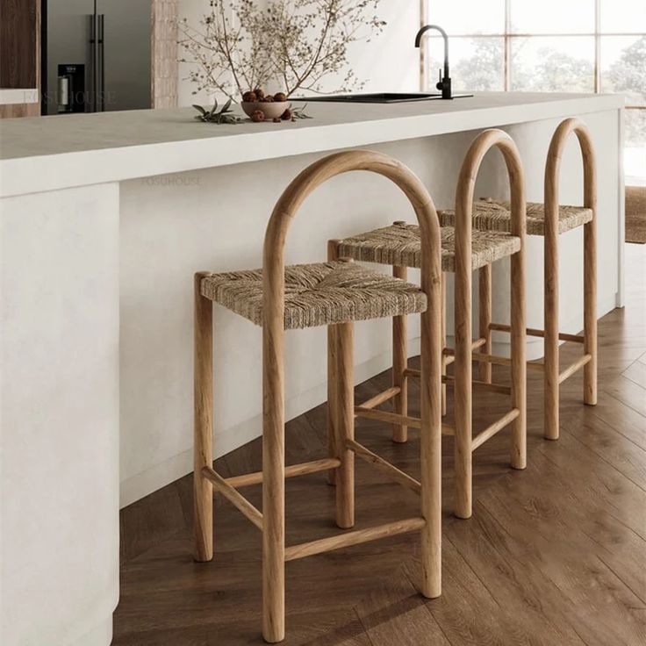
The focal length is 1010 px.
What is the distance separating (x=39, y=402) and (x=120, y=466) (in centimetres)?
89

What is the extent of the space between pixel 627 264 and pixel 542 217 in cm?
329

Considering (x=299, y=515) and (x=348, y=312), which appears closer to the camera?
(x=348, y=312)

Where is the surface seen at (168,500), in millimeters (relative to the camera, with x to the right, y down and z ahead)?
(-429, 493, 2809)

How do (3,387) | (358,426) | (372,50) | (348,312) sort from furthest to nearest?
(372,50)
(358,426)
(348,312)
(3,387)

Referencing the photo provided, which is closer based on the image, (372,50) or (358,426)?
(358,426)

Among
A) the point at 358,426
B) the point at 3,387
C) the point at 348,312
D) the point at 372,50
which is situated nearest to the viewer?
the point at 3,387

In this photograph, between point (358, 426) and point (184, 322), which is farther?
point (358, 426)

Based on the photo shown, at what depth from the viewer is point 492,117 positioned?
11.6 feet

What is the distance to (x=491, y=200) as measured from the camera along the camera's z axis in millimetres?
3592

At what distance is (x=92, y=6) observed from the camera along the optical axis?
5773mm

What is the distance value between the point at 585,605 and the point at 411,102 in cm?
212

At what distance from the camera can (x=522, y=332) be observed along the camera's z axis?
9.82 ft

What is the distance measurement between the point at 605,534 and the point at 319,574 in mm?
767

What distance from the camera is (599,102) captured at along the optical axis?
4.58m

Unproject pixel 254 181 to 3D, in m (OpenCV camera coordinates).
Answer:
(-0.20, -0.42, 3.01)

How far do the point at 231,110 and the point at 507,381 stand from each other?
1.58 meters

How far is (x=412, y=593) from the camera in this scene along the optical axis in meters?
2.31

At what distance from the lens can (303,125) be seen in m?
2.63

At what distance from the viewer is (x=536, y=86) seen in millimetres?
8930

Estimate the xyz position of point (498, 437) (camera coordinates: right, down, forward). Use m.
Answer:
(0.58, 0.38, 3.35)

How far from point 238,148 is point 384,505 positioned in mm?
1073

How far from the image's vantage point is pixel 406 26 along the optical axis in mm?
9141
